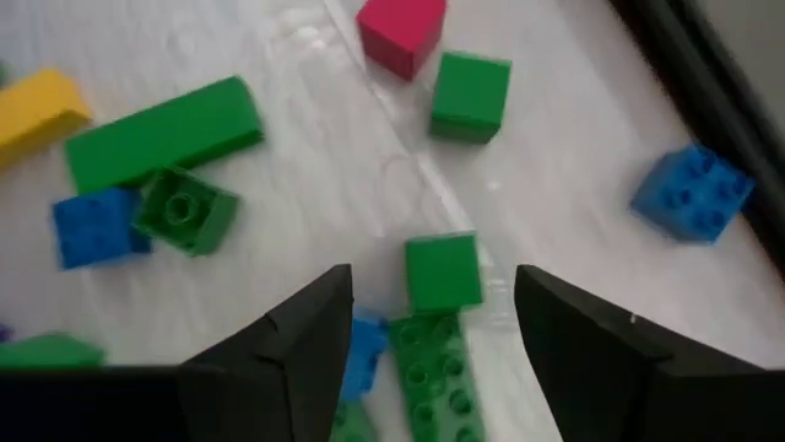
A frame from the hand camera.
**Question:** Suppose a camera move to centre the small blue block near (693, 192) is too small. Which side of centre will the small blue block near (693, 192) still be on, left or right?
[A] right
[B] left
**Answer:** A

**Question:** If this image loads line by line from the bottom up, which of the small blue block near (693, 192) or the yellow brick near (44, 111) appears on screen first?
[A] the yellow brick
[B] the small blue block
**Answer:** B

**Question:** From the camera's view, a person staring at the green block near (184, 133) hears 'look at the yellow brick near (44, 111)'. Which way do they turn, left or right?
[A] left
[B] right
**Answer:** A

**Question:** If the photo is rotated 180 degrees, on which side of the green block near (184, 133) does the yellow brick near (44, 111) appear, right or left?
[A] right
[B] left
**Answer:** A

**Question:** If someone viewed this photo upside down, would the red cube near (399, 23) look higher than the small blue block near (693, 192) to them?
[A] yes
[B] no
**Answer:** B

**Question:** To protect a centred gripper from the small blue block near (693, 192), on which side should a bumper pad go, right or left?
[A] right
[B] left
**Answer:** A

